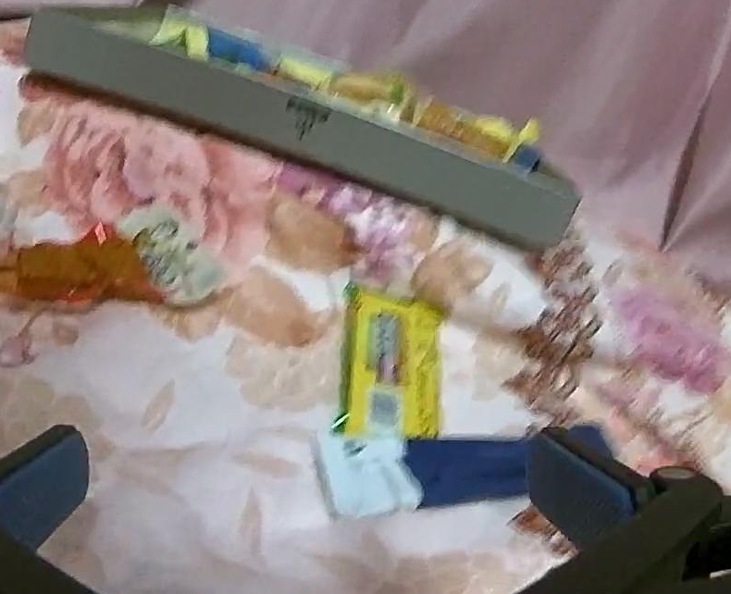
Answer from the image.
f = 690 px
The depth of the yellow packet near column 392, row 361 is 344 millimeters.
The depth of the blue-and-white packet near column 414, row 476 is 287 millimeters.
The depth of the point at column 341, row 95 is 396 millimeters.
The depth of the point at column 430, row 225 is 383 millimeters.
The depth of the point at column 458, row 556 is 264 millimeters.
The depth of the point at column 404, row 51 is 630 millimeters.
